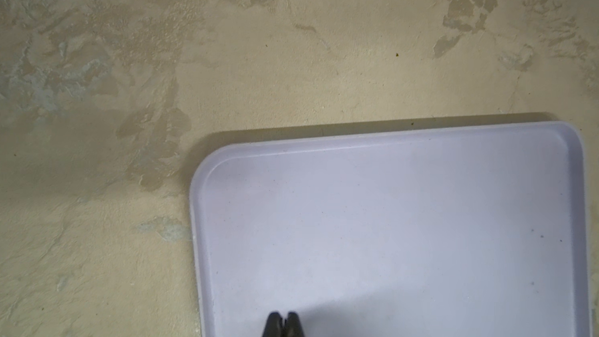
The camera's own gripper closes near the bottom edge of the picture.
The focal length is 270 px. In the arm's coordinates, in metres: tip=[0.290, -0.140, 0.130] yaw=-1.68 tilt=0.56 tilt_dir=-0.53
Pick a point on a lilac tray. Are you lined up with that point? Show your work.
Lilac tray: at (417, 214)
Spot straight below the gripper: (252, 253)
Gap right in the picture ~ 0.143 m
Gap up in the picture ~ 0.024 m
Picture right, in the arm's axes = (cos(yaw), sin(yaw)) = (cos(-1.68), sin(-1.68)) = (-0.109, -0.994)
Picture up, in the arm's axes = (-sin(yaw), cos(yaw)) = (0.994, -0.109)
Move = gap right * picture right + gap up * picture up = 0.143 * (-0.109, -0.994) + 0.024 * (0.994, -0.109) = (0.008, -0.145) m
Target = tip + move = (0.290, -0.140) + (0.008, -0.145) = (0.298, -0.285) m
Length of the move = sqrt(0.008**2 + (-0.145)**2) = 0.145 m
Lined up (within 0.02 m)? 0.145 >= 0.02, so no
